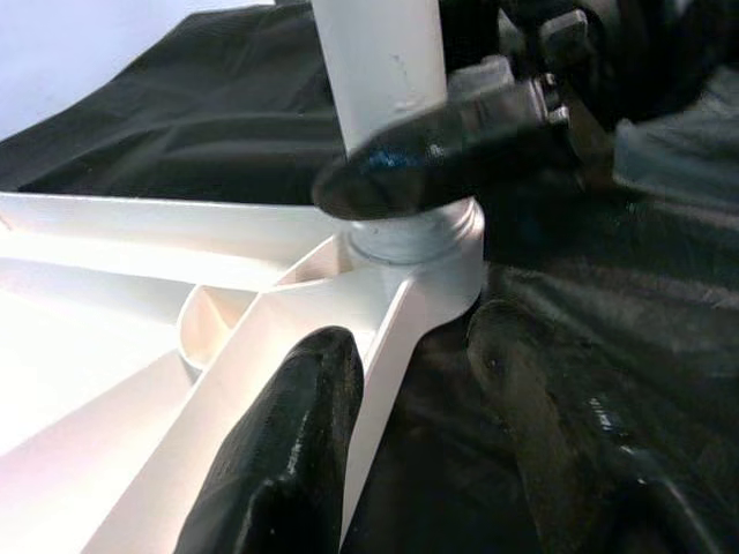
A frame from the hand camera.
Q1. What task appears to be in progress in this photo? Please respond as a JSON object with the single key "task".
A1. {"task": "fitting a white cylindrical leg into the corner of a white panel"}

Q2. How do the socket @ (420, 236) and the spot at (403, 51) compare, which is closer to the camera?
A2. The nearer one is the spot at (403, 51).

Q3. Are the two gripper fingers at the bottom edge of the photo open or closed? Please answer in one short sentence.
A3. The two fingers are apart, so the gripper is open.

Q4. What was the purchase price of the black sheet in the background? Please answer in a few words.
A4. Cannot be determined from the photo.

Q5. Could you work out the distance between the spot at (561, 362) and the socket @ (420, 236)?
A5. I'd say 0.099 m.

